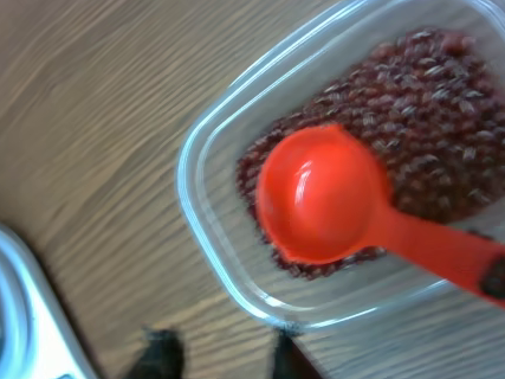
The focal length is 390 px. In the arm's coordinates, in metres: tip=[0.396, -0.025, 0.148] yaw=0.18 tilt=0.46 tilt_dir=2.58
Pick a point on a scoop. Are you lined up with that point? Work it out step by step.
Scoop: at (328, 216)
Going straight down, the gripper lands at: (303, 259)
Error right in the picture ≈ 0.010 m
Error up in the picture ≈ 0.021 m
Picture right, in the arm's axes = (cos(yaw), sin(yaw)) = (cos(0.18), sin(0.18)) = (0.984, 0.179)
Picture up, in the arm's axes = (-sin(yaw), cos(yaw)) = (-0.179, 0.984)
Move = error right * picture right + error up * picture up = 0.010 * (0.984, 0.179) + 0.021 * (-0.179, 0.984) = (0.006, 0.022) m
Target = tip + move = (0.396, -0.025) + (0.006, 0.022) = (0.402, -0.003) m
Distance to move = sqrt(0.006^2 + 0.022^2) = 0.023 m
Lined up (within 0.02 m)? 0.023 >= 0.02, so no
